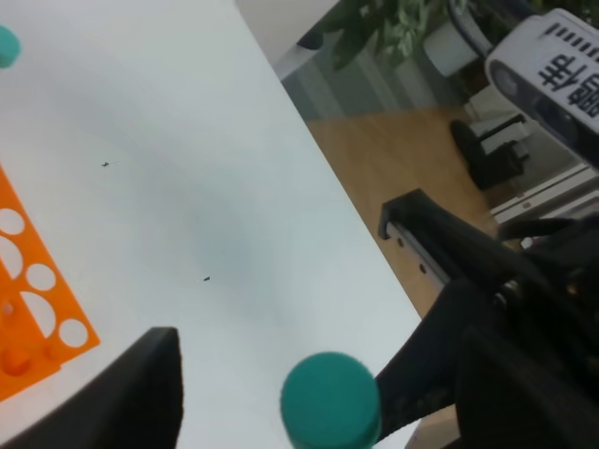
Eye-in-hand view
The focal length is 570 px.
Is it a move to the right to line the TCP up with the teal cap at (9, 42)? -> No
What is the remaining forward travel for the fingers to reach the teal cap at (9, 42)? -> Roughly 8.6 in
